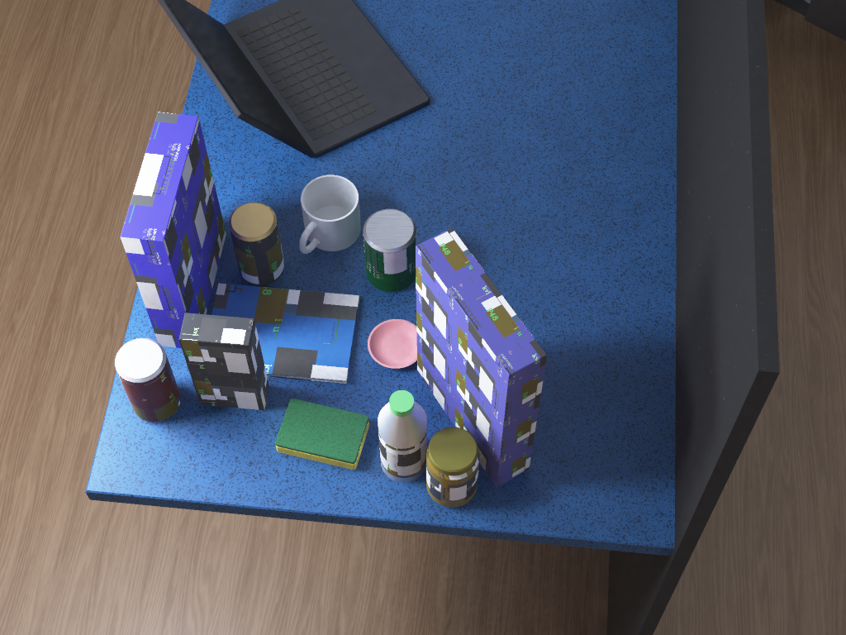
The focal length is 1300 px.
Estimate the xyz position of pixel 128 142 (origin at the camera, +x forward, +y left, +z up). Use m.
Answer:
(2.999, 0.679, 0.403)

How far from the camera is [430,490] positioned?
1.682 m

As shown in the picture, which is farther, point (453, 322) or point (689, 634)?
point (689, 634)

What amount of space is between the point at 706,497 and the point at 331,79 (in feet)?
3.068

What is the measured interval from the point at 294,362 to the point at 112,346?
103.4 centimetres

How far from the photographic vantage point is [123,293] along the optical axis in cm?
278.9

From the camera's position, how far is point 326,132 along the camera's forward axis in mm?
2004

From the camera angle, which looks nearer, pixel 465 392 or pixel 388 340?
pixel 465 392

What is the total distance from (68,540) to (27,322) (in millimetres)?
512

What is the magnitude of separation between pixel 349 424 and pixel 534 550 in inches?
34.24

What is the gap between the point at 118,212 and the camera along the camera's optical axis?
2897 millimetres

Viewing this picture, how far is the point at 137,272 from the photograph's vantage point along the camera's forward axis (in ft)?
5.450

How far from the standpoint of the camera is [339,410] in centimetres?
174.4

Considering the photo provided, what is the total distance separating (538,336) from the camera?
6.007ft

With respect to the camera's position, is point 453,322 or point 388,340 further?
point 388,340

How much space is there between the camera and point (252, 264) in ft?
5.985

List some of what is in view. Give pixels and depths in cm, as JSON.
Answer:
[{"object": "laptop", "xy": [302, 70], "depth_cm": 207.0}, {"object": "jar", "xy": [452, 467], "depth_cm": 160.5}]

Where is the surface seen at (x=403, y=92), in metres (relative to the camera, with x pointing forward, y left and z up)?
(2.046, 0.031, 0.354)
